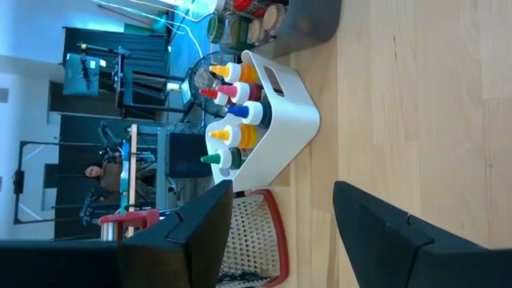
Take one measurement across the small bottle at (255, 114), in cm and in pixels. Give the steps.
Actual size: about 4.4 cm
Edge pixels: (234, 114), (271, 114)
Apparent size = 271 - 234 = 37 px
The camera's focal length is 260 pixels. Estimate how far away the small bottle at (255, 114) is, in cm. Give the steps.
Depth = focal length * actual size / apparent size = 260 * 4.4 / 37 = 30.9 cm
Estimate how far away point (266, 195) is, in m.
0.430
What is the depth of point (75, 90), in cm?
278.7
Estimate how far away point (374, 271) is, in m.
0.075
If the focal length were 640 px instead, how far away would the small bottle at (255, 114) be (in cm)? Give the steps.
Depth = focal length * actual size / apparent size = 640 * 4.4 / 37 = 76.1 cm
